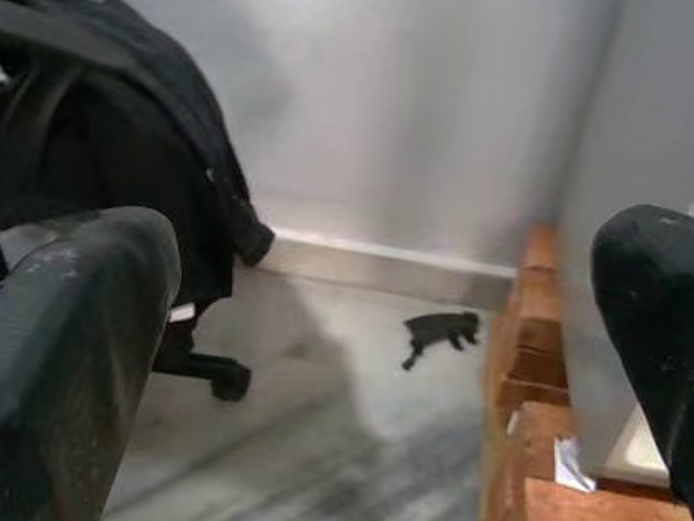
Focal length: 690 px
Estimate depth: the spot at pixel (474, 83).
about 0.903 m
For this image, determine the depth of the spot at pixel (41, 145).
about 0.517 m
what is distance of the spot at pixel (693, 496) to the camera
about 0.080 m
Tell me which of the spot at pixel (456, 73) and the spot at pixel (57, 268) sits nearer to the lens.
the spot at pixel (57, 268)
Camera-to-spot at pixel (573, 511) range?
about 0.685 m
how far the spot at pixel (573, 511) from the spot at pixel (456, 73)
about 0.543 m
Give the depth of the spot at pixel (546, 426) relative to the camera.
about 0.752 m
